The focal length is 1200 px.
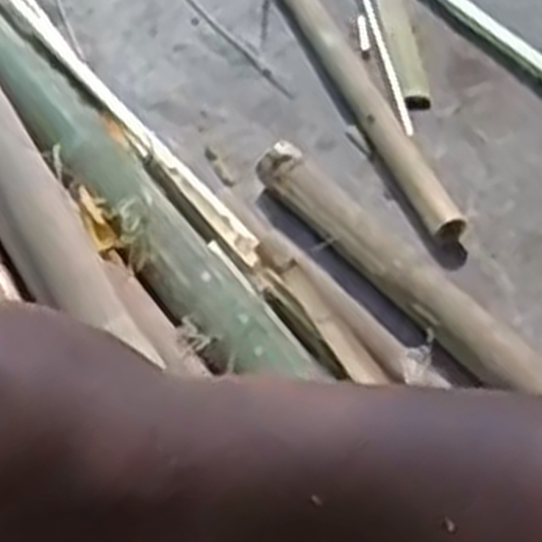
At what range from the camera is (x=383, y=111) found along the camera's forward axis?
127.2 cm

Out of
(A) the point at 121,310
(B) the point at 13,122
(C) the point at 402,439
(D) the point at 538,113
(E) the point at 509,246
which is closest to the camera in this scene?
(C) the point at 402,439

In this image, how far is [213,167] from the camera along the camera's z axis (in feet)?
3.925

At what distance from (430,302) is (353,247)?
0.291 ft

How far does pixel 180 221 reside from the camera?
1.059 metres

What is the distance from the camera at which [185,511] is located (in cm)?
37.4

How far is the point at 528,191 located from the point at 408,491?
93.3cm

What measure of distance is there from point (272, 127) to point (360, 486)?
0.925 meters

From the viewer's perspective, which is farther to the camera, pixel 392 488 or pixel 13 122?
pixel 13 122

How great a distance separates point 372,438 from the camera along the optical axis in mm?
359

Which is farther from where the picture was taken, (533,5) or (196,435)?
(533,5)

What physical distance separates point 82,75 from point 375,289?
405 millimetres

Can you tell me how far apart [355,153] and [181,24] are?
0.909 feet

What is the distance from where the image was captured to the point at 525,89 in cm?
136.9

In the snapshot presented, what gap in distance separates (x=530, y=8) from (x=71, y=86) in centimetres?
61.1

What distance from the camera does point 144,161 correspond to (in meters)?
1.173

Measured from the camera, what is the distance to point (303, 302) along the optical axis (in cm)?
101.2

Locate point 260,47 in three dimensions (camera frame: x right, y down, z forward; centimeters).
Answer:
(-1.2, -25.3, 134.2)

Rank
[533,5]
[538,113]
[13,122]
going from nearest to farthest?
[13,122] → [538,113] → [533,5]

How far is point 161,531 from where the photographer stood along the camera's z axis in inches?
14.84

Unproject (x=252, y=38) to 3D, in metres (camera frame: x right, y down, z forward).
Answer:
(-0.021, -0.267, 1.356)

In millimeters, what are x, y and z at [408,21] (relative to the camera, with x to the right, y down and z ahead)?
(164, -298, 1410)

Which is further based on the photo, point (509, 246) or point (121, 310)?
point (509, 246)
